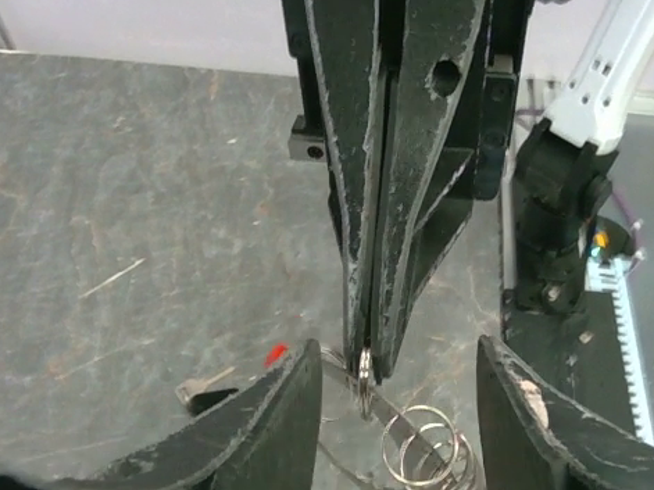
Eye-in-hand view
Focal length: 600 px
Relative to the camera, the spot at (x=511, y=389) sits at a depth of 0.101 m.
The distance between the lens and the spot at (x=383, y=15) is 0.160 m.
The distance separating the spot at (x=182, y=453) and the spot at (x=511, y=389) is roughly 0.055 m.
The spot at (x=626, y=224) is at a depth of 0.644 m.
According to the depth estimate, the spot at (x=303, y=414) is 0.123 m from the camera.
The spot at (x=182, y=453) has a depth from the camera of 0.082 m.
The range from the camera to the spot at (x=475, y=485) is 0.467 m.
